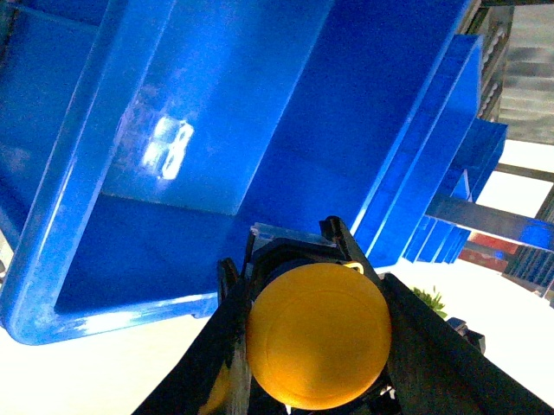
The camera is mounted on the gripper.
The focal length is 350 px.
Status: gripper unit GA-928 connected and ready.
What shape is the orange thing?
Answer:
Round
If I drew a straight line from pixel 461,362 to the point at pixel 319,335, how long would it be, in millimeters?
Answer:
roughly 30 mm
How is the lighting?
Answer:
Bright, with some glare
Judging from the image, how far is pixel 404,382 from pixel 304,80, in millimeters?
Answer:
roughly 467 mm
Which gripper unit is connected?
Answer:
GA-928
distance from camera to pixel 461,362, in millimeters?
Answer:
roughly 65 mm
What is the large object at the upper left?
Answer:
It is a blue plastic bin or tray.
